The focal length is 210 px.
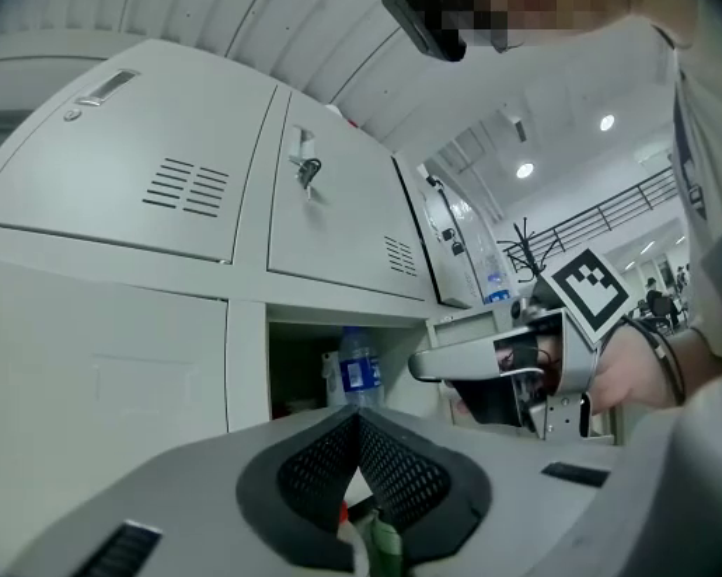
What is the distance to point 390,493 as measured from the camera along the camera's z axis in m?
0.07

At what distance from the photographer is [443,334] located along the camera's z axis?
311 millimetres

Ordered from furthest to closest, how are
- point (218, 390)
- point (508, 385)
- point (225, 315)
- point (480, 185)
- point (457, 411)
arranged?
point (480, 185) > point (457, 411) > point (508, 385) > point (225, 315) > point (218, 390)

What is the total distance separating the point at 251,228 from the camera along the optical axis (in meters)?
0.18

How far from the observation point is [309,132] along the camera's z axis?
30.1 cm

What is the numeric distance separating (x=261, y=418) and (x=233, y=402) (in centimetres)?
2.3

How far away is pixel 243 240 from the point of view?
17.0 centimetres

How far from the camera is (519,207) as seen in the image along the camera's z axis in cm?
451.4

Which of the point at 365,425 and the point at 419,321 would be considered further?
the point at 419,321

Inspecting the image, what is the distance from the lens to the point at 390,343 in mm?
391

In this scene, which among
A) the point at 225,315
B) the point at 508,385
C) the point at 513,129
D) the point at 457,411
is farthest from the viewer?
the point at 513,129

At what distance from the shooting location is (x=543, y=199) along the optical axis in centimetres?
394.7

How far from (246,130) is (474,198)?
5.80m

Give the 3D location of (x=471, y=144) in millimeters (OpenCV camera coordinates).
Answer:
(2244, -2951, 3585)

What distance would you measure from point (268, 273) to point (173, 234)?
85 mm

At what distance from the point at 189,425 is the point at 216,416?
0.060ft

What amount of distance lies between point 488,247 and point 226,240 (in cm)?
101.5

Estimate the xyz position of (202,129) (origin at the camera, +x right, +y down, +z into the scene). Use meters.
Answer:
(-0.178, -0.183, 0.174)

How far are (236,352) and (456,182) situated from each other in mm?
5220

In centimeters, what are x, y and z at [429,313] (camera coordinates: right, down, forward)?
(11.1, 3.9, 33.2)

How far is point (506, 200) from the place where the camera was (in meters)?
4.80

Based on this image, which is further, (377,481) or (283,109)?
(283,109)

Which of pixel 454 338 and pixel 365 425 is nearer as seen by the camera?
pixel 365 425
